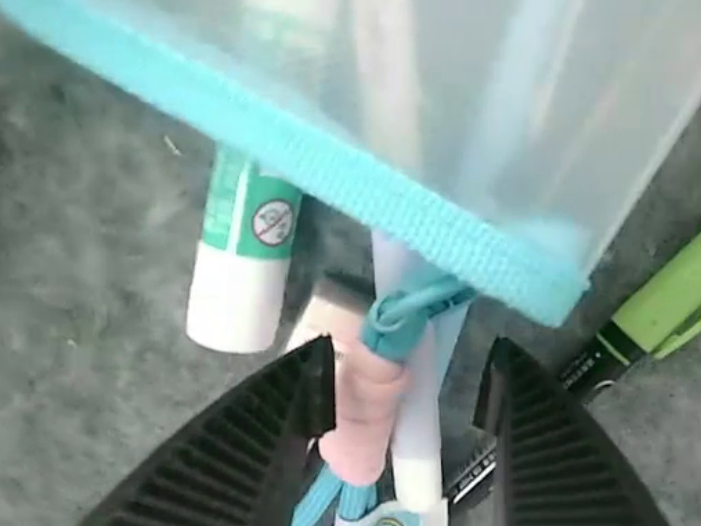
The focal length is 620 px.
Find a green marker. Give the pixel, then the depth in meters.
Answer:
(687, 289), 0.138 meters

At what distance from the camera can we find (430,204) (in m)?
0.098

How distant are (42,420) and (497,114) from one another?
0.136m

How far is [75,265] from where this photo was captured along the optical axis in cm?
15.2

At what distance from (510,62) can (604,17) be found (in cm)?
2.2

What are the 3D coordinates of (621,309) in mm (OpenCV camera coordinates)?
(65, 11, 146)

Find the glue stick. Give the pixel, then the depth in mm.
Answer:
(242, 269), 136 mm

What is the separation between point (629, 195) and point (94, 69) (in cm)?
11.5

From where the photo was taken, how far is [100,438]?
0.542ft

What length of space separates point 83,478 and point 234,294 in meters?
0.074

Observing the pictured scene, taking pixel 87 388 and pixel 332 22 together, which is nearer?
pixel 332 22

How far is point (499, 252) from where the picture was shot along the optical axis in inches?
3.82

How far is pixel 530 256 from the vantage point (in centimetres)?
9.7

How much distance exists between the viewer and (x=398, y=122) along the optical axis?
0.140m

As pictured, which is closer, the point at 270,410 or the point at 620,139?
the point at 270,410

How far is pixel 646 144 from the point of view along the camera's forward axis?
0.140m

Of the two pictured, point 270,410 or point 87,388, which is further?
point 87,388

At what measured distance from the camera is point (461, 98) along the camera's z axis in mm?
139

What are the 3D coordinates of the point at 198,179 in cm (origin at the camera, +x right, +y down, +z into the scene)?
(-3.5, -1.9, 14.5)
